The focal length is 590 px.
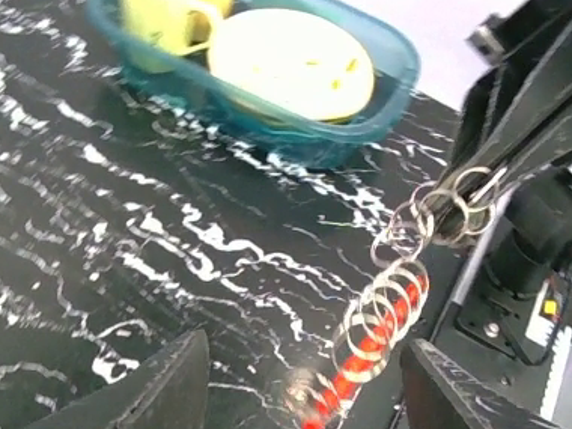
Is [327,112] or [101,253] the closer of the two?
[101,253]

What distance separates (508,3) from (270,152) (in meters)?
0.370

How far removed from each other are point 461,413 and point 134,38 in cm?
61.6

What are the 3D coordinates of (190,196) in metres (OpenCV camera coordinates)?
(-0.099, -0.018, 0.620)

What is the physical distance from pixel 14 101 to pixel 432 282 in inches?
19.36

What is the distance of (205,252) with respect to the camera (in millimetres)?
576

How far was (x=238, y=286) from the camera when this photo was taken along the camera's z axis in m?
0.558

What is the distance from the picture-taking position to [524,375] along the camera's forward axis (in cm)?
54.9

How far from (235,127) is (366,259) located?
0.219 metres

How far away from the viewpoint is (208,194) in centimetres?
62.6

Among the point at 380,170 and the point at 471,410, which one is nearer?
the point at 471,410

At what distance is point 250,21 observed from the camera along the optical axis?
2.461 ft

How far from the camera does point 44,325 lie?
19.41 inches

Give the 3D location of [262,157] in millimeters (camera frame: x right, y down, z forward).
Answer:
(-26, -64, 682)

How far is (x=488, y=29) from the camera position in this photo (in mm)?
280

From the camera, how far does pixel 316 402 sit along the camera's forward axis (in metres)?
0.495

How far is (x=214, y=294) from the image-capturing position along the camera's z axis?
1.792ft

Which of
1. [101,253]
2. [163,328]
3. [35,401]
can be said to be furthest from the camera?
[101,253]

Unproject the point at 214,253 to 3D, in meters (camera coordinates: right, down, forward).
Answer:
(-0.069, 0.039, 0.578)

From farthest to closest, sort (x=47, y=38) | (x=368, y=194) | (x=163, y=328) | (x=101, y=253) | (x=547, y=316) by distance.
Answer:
1. (x=47, y=38)
2. (x=368, y=194)
3. (x=547, y=316)
4. (x=101, y=253)
5. (x=163, y=328)

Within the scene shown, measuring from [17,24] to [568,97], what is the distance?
2.303ft

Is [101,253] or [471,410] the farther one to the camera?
[101,253]

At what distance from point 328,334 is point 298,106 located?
28.4 centimetres
